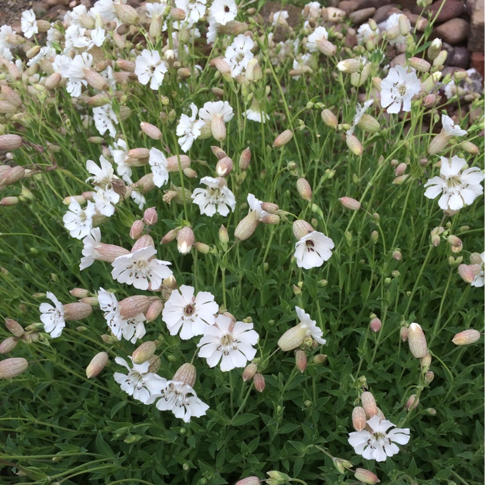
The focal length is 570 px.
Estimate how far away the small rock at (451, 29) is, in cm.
62.4
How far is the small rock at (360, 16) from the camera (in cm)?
66.1
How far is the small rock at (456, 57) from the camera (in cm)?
61.5
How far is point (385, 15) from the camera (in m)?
0.654
